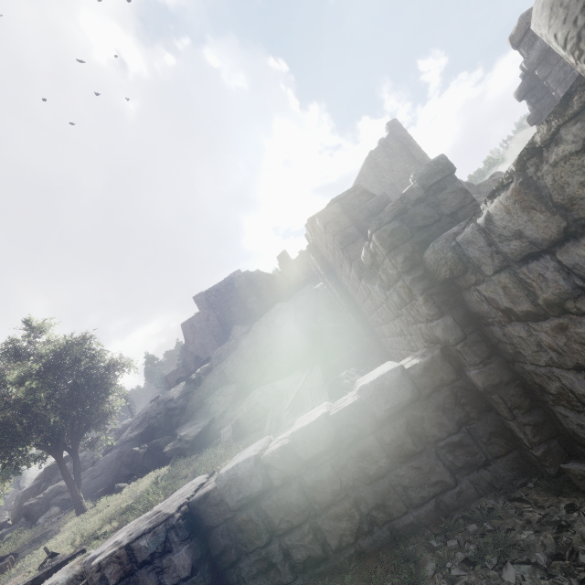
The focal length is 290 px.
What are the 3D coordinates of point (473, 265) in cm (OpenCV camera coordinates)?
(172, -25, 277)

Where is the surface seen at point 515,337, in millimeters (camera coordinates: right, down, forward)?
(2167, 439, 2836)

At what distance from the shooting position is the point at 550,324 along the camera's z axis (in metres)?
2.27

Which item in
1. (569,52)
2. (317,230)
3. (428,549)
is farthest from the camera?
(317,230)

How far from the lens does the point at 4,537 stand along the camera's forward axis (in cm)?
2994

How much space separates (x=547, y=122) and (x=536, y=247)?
0.84 m

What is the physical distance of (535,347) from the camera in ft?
8.68

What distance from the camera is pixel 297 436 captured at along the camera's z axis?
3807 millimetres

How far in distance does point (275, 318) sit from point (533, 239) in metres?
24.1

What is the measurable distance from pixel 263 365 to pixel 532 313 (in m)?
22.8

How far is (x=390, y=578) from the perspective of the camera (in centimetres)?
303

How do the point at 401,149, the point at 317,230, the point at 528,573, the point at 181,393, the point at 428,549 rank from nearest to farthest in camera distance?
1. the point at 528,573
2. the point at 428,549
3. the point at 317,230
4. the point at 181,393
5. the point at 401,149

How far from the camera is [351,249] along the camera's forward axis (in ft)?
26.5

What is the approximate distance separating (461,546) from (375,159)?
36571 millimetres

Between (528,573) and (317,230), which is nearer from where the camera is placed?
(528,573)

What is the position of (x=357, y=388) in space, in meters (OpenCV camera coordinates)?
(0.88, 1.30, 3.95)

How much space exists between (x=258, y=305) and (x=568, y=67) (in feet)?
86.8

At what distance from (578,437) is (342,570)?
295cm

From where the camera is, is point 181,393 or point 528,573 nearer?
point 528,573

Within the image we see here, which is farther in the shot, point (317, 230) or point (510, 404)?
point (317, 230)

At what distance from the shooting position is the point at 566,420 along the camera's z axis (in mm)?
2896

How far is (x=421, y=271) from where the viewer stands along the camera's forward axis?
3631 millimetres

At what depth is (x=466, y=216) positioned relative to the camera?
3.67 m
